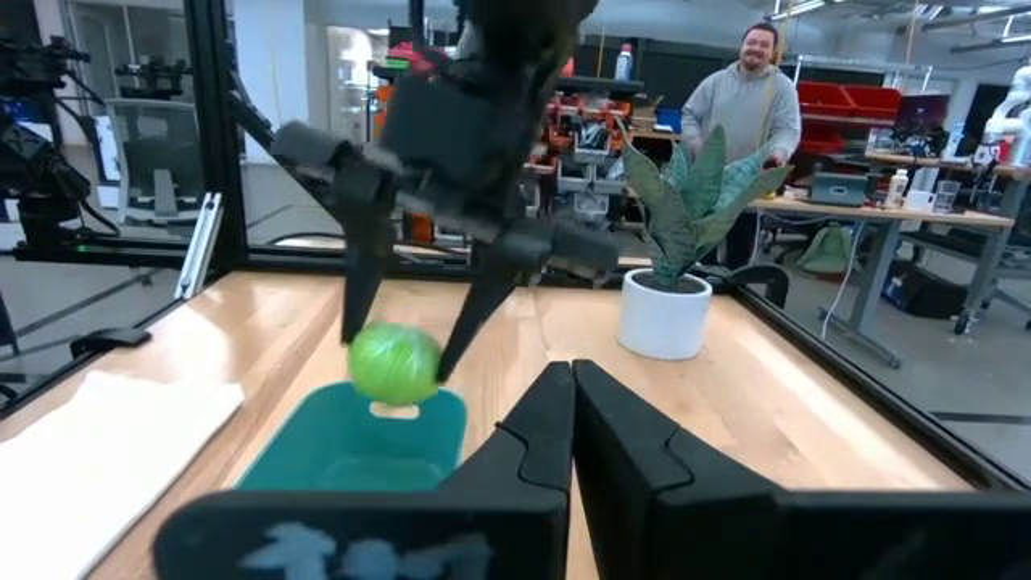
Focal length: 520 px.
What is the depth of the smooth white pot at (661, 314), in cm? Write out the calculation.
True size ≈ 9.0 cm
Edge pixels: (622, 309), (705, 322)
Apparent size = √((705 - 622)² + (322 - 309)²) = 84 px
Depth = focal length · true size / apparent size = 520 · 9.0 / 84 = 55.7 cm
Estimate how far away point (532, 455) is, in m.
0.065
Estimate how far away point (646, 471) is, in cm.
6.1
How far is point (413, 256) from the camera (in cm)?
79.3
